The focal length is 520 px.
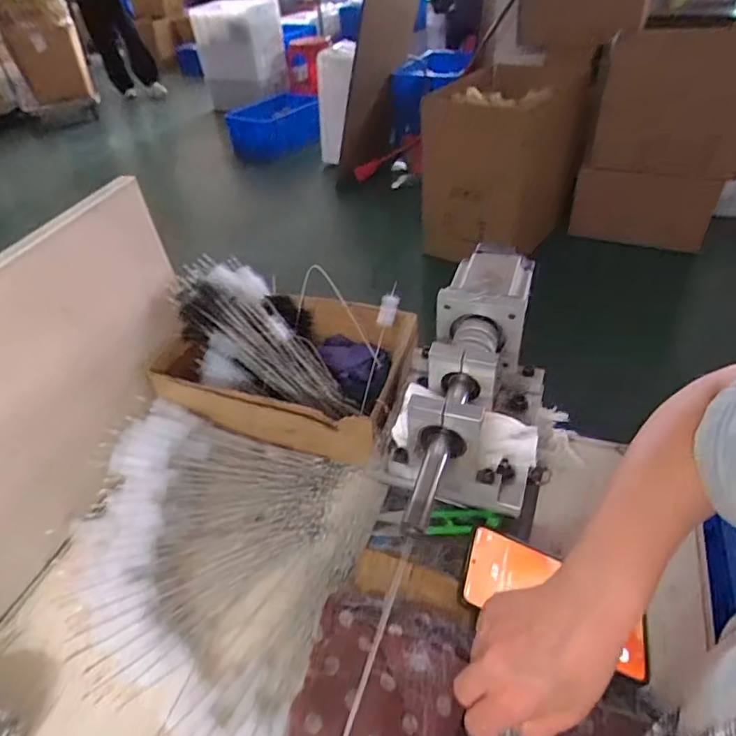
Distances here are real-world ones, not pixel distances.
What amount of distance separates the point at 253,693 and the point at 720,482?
38.4 centimetres

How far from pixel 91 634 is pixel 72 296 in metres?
0.31

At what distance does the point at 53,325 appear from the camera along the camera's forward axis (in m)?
0.51

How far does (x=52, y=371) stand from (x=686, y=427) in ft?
1.89

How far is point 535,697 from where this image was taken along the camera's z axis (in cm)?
30.8

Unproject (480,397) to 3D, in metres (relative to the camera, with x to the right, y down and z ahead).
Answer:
(0.105, 0.028, 0.489)

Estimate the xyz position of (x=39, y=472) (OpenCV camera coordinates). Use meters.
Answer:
(-0.337, 0.107, 0.532)

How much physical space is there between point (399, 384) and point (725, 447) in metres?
0.32

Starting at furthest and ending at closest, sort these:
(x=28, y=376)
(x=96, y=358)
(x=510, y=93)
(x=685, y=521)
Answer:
(x=510, y=93) > (x=96, y=358) > (x=28, y=376) > (x=685, y=521)

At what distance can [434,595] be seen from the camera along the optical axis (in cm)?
43.4

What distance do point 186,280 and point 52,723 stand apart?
463 mm

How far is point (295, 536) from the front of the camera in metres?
0.53

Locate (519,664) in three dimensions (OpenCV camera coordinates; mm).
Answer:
(91, 178, 313)

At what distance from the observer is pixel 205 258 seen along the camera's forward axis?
2.130 ft

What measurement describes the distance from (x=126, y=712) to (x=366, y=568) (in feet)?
0.73

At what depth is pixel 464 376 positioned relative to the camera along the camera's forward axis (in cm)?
47.1

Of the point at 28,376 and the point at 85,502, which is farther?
the point at 85,502

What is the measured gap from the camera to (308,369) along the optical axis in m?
0.63

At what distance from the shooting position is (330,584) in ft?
1.64

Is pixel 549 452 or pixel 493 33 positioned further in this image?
pixel 493 33

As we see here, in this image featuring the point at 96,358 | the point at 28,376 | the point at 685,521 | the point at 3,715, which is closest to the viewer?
the point at 685,521

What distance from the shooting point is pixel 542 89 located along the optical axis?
2.13 m
